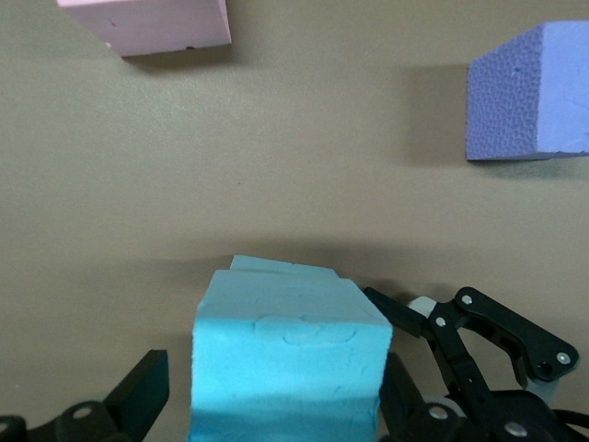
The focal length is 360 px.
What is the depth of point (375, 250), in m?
0.226
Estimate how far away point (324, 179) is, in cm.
21.7
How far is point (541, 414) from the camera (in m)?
0.136
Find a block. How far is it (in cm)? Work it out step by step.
Position in the image: (528, 87)
Endpoints: (527, 31), (527, 158)
Apparent size = 158 − 31 = 127 px
Real size ≈ 6.0 cm
Depth = focal length × real size ÷ apparent size = 360 × 6.0 ÷ 127 = 17.0 cm
